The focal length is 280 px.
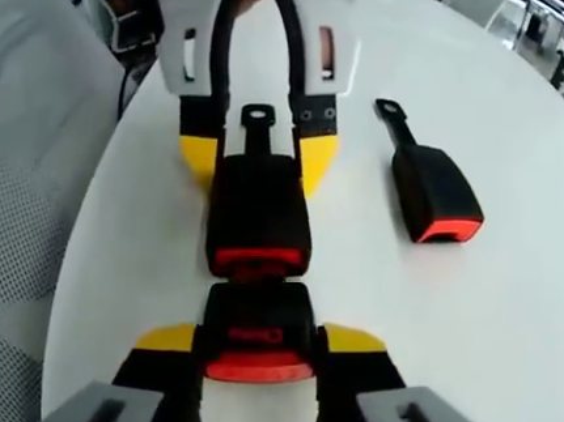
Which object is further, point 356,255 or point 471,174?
point 471,174

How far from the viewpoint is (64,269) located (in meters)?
0.130

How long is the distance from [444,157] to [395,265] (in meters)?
0.087

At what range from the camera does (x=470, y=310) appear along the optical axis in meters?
0.136

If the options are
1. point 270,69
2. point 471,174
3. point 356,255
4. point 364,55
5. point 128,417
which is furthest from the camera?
point 364,55

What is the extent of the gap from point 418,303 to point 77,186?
25.9 cm

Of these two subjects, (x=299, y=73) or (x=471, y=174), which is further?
(x=471, y=174)

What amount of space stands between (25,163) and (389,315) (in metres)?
0.258

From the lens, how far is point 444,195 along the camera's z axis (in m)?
0.148

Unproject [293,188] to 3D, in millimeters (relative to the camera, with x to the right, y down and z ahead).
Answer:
(6, -12, 148)

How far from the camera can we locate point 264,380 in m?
0.101

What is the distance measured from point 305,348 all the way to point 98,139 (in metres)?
0.238

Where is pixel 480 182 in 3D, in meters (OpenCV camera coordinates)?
(0.178, -0.024, 0.198)

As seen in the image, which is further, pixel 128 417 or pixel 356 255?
pixel 356 255

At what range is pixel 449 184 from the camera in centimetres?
15.3

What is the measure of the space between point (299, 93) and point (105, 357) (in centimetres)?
16.7

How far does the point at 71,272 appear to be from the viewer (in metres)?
0.130

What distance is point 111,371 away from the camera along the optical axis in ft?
0.340

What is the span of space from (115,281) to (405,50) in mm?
466

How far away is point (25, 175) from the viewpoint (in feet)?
0.436

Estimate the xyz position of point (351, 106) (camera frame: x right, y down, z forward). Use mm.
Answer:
(65, -95, 236)

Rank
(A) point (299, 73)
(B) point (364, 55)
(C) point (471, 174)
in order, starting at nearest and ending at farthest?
(A) point (299, 73) < (C) point (471, 174) < (B) point (364, 55)

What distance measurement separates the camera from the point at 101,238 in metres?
0.145
